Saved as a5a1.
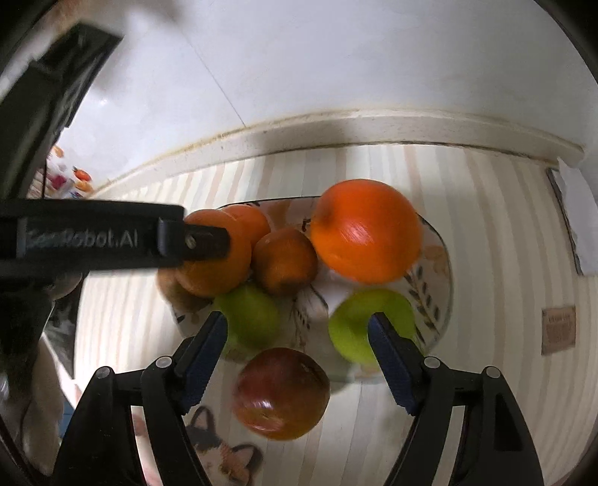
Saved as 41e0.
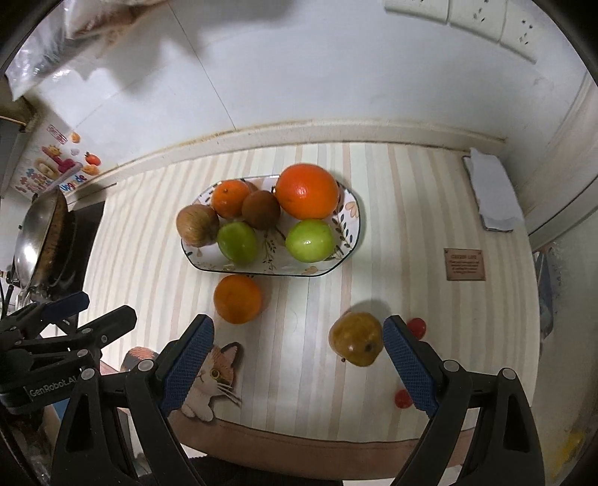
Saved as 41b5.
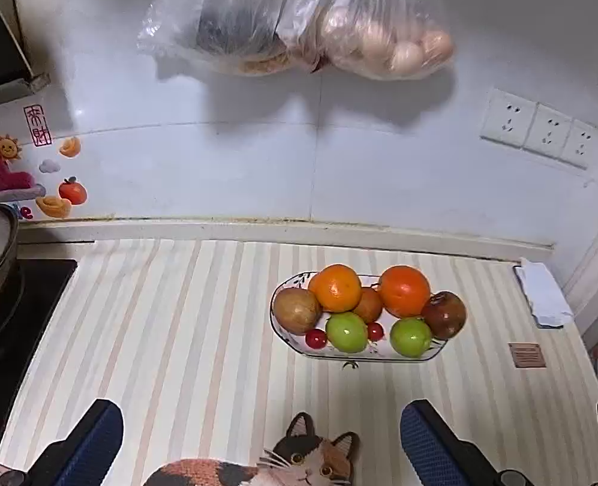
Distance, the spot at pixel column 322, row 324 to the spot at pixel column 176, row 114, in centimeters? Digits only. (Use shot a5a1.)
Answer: 30.8
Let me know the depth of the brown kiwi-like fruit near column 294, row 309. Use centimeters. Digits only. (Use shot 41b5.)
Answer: 47.5
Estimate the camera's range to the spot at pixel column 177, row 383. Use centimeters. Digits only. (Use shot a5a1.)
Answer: 6.4
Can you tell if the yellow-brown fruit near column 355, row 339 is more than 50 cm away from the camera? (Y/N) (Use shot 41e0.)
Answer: N
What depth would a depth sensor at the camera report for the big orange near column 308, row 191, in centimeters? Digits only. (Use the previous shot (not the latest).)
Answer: 26.8
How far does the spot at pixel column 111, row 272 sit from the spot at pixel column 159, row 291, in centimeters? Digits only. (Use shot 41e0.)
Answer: 17.6
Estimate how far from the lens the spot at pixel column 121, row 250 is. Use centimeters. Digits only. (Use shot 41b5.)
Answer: 63.2
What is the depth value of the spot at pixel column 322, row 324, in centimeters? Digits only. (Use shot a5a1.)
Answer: 18.7
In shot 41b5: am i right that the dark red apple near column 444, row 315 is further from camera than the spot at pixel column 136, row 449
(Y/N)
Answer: Y
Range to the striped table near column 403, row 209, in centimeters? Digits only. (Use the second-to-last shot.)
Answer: 31.6
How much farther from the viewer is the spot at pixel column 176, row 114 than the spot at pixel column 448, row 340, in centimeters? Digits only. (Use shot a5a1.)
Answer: 8.8
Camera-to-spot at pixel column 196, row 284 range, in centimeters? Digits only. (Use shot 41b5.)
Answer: 58.1
